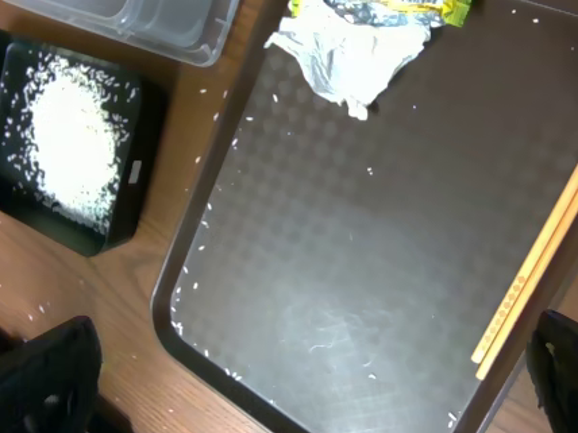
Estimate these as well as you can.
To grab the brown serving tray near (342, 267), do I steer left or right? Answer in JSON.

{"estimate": "right"}

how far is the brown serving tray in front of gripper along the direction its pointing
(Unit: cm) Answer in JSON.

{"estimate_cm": 23.3}

